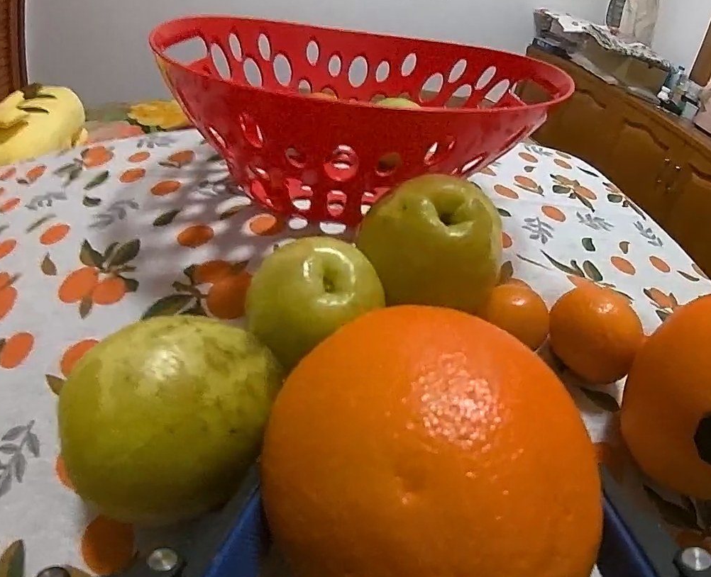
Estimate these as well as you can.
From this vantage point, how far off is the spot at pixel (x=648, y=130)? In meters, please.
1.287 m
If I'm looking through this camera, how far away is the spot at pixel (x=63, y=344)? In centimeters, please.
16.4 cm
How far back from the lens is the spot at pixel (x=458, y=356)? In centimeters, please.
8.0 cm
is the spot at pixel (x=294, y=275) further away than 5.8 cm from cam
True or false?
true
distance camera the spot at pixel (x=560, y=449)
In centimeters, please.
7.1 cm
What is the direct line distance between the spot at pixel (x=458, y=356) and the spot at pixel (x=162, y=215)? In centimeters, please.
22.2 cm
